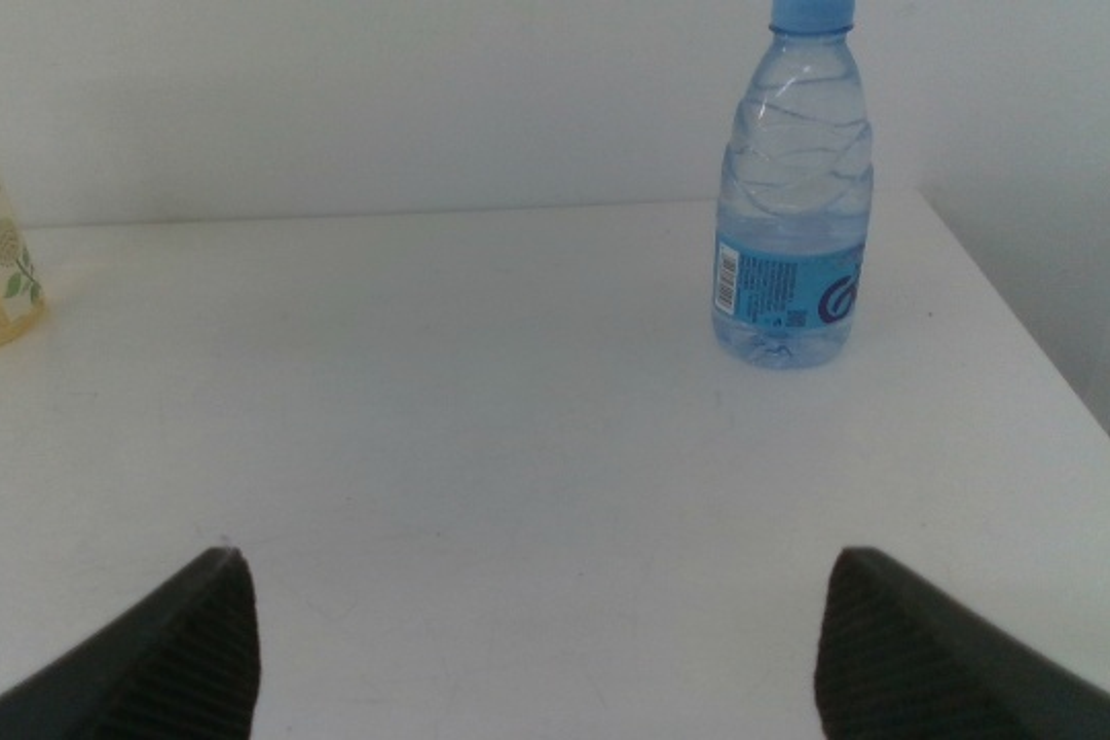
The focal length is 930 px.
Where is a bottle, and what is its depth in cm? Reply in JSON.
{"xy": [798, 161], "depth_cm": 39.0}
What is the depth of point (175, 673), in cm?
9.4
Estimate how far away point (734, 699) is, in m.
0.284
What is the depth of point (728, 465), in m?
0.381
